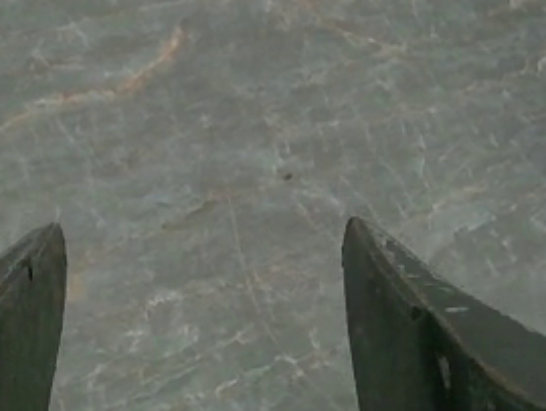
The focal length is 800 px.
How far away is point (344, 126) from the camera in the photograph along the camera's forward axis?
0.537 metres

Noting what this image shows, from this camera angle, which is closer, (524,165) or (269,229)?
(269,229)

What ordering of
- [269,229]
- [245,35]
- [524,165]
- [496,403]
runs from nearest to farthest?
[496,403], [269,229], [524,165], [245,35]

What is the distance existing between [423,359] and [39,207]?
432 mm

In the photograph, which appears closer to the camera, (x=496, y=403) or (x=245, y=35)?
(x=496, y=403)

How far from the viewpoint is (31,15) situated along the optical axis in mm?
590

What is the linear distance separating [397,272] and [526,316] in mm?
374

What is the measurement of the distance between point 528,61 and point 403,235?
18.1 centimetres

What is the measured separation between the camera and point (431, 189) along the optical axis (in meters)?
0.512

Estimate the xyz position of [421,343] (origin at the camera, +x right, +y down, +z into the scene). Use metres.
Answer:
(0.017, 0.016, 0.097)

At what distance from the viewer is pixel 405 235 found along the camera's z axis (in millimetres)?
492

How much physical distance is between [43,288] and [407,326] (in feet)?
0.197

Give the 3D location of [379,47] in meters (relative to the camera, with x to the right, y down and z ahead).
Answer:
(0.077, -0.116, 0.580)

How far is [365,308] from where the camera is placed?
0.131m

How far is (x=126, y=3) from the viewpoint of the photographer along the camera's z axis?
0.599 metres

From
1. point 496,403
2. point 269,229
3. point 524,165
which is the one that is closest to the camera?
point 496,403

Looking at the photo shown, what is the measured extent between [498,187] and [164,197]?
21.2cm

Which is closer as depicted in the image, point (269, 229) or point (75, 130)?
point (269, 229)

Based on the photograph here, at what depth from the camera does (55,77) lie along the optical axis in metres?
0.556

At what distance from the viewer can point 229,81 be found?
1.828 ft

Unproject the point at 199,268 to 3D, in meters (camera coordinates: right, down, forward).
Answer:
(-0.045, 0.037, 0.476)

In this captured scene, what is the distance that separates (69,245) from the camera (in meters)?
0.480

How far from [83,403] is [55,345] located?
1.007 feet
